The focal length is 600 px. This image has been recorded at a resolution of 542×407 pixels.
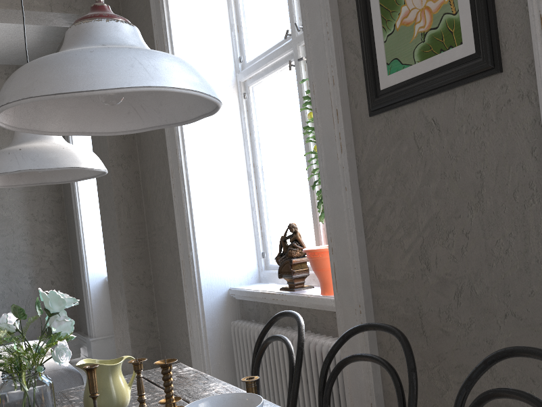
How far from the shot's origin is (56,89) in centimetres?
87

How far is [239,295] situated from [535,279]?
2.09 meters

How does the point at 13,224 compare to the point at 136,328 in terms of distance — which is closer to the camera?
the point at 136,328

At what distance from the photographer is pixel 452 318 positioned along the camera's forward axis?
1.66 meters

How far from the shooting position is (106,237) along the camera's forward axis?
4370mm

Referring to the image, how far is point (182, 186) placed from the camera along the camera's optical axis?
339 centimetres

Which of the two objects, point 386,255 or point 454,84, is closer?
point 454,84

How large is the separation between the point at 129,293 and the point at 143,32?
170 centimetres

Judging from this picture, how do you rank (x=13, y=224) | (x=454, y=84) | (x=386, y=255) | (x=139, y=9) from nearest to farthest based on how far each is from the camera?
(x=454, y=84)
(x=386, y=255)
(x=139, y=9)
(x=13, y=224)

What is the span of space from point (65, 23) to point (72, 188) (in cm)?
235

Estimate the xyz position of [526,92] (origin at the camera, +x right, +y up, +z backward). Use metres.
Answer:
(0.60, 0.26, -1.39)

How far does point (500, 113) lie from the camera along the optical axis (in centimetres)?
146

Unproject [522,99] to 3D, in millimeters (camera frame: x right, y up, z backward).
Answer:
(594, 246, -1397)

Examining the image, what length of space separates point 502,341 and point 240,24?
2564 mm

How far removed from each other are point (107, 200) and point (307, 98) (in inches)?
82.1

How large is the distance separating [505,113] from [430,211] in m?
0.37

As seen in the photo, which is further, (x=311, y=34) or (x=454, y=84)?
(x=311, y=34)

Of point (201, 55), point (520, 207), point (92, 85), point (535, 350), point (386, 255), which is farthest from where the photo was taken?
point (201, 55)

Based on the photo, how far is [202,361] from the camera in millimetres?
3359

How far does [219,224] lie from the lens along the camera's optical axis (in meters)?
3.43

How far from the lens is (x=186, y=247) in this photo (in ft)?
11.2

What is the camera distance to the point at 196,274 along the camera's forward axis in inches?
132

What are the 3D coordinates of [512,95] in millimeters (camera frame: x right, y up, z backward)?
(580, 259, -1422)
